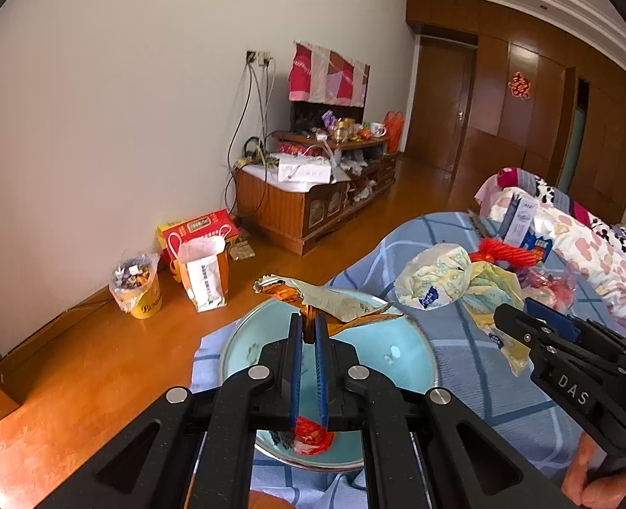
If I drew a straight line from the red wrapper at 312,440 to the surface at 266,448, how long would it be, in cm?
21.0 cm.
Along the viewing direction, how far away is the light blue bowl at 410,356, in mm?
281 mm.
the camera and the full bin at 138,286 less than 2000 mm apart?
Yes.
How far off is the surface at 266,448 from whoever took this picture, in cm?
16.9 cm.
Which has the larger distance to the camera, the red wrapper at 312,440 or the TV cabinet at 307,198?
The TV cabinet.
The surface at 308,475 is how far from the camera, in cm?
30.0 cm.
